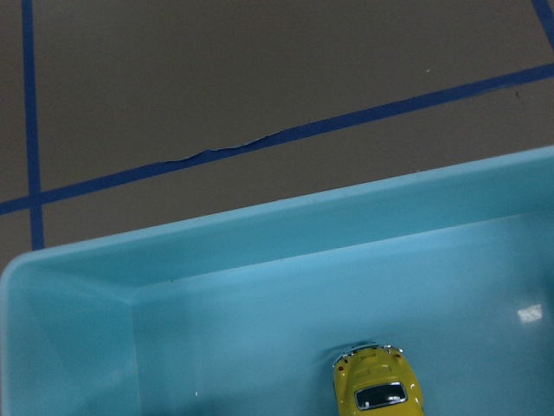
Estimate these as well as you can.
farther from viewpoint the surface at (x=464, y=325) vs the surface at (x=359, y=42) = the surface at (x=359, y=42)
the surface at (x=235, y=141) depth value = 29.5 cm
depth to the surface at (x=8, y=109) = 33.0 cm
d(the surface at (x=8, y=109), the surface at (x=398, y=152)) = 31.5 cm
